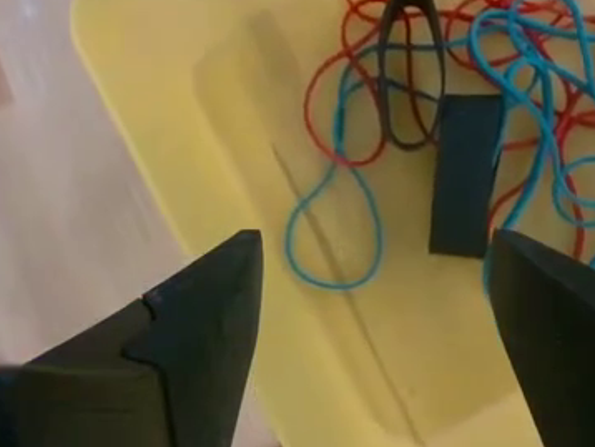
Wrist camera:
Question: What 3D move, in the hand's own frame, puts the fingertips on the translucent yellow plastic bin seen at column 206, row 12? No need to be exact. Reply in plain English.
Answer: Head 6 cm left, 4 cm up and 13 cm forward.

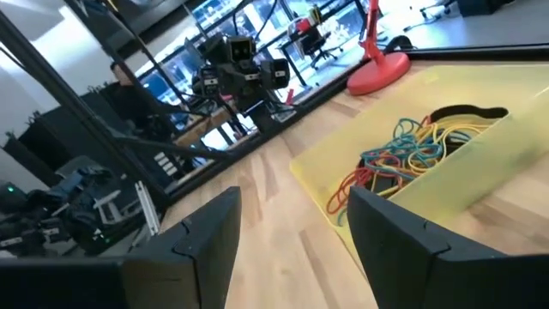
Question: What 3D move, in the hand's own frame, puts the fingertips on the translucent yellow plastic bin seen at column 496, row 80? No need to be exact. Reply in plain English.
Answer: Head 30 cm right, 2 cm up and 30 cm forward.

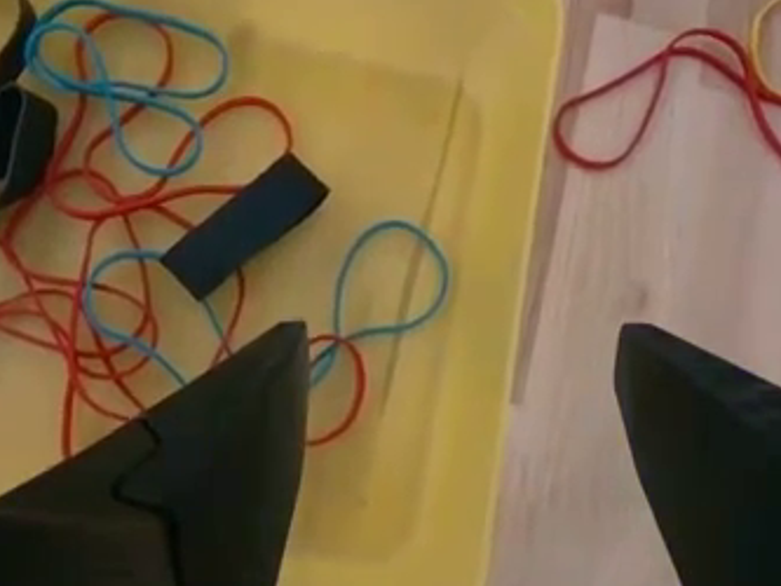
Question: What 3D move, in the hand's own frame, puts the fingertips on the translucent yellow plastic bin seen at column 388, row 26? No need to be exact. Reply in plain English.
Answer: Head 1 cm left, 3 cm up and 19 cm forward.

